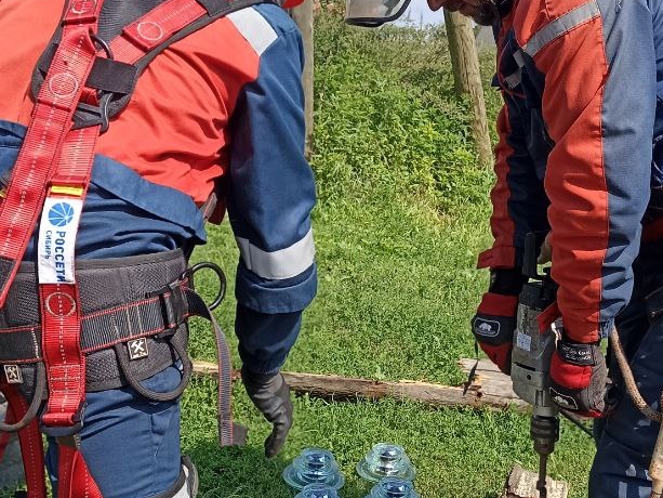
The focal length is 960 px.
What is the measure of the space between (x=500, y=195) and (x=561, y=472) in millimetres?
1569

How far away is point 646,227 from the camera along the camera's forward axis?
2699 millimetres

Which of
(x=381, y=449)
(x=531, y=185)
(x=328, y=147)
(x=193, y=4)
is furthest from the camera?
(x=328, y=147)

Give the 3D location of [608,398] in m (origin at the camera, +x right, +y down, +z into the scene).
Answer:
(0.77, 0.42, 2.66)

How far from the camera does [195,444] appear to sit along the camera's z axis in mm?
4252

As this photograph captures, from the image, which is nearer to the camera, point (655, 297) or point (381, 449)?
point (655, 297)

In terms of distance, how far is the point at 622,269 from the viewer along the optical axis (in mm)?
2347

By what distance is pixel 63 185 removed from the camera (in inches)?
80.7

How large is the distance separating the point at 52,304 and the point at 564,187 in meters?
1.21

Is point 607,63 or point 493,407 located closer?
point 607,63

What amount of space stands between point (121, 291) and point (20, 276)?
8.4 inches

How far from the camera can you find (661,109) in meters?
2.53

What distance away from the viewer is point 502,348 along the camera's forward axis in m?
3.15

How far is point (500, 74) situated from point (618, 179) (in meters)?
0.65

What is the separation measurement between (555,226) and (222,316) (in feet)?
12.4

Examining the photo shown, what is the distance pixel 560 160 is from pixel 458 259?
5064 mm

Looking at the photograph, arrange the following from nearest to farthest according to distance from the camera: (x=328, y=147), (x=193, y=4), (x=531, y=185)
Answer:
(x=193, y=4), (x=531, y=185), (x=328, y=147)

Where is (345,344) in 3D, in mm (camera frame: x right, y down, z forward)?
(85, 539, 5515)

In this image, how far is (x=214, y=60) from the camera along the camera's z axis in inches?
86.8

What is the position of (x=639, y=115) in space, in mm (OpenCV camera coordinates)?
(746, -323, 2275)

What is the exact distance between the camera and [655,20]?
7.98 feet

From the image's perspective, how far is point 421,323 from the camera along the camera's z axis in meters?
5.82

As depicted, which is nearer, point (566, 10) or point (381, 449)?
point (566, 10)
